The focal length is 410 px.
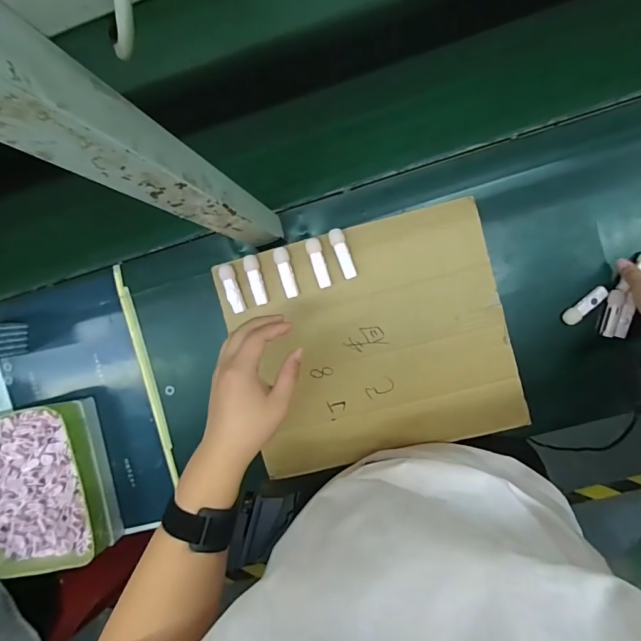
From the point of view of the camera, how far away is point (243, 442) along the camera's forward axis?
1.205ft

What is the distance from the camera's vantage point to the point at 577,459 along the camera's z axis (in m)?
1.234

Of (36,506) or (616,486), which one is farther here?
(616,486)

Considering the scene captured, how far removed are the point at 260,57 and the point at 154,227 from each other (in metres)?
0.319

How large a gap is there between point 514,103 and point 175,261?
537 mm

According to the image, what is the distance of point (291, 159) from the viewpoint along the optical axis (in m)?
0.594

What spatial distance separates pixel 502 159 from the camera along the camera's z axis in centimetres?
54.9

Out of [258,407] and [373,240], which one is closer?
[258,407]

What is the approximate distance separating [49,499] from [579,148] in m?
0.902

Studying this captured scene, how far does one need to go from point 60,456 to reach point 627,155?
2.966 ft

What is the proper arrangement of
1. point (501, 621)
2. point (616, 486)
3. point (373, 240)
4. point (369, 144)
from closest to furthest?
point (501, 621)
point (373, 240)
point (369, 144)
point (616, 486)

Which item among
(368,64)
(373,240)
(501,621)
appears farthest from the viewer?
(368,64)

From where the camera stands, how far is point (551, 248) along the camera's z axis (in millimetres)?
535

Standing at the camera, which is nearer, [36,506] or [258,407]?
[258,407]

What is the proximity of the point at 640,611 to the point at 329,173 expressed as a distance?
1.831 feet

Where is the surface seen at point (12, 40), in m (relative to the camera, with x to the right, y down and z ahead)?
(-0.126, -0.116, 0.169)

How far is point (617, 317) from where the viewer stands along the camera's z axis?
0.523 metres

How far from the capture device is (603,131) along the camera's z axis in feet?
1.728

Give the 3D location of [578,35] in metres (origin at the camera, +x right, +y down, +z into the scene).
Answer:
(0.334, -0.370, 0.493)

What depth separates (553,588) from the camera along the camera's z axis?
0.212m

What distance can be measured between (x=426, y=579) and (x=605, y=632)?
0.085m

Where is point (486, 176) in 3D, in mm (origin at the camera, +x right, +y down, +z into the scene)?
(236, -205, 555)

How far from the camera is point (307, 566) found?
0.897ft
